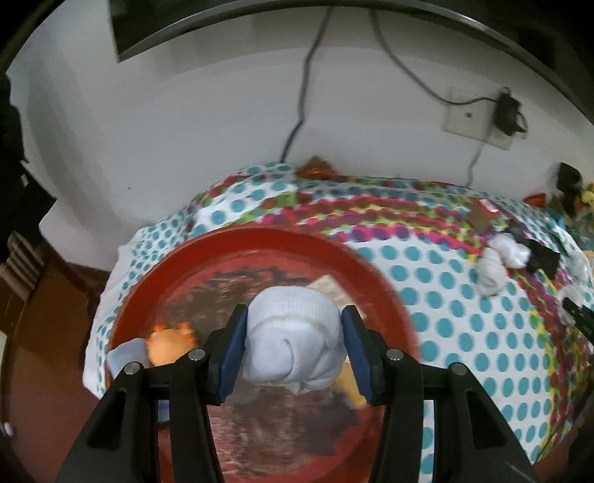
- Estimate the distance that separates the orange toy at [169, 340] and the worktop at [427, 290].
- About 29.4 centimetres
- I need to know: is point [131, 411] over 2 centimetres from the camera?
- Yes
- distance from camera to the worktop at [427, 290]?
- About 24.7 centimetres
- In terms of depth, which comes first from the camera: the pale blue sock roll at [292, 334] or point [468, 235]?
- The pale blue sock roll at [292, 334]
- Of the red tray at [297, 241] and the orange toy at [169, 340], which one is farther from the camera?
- The red tray
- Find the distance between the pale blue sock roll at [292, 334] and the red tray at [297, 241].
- About 19.9 centimetres
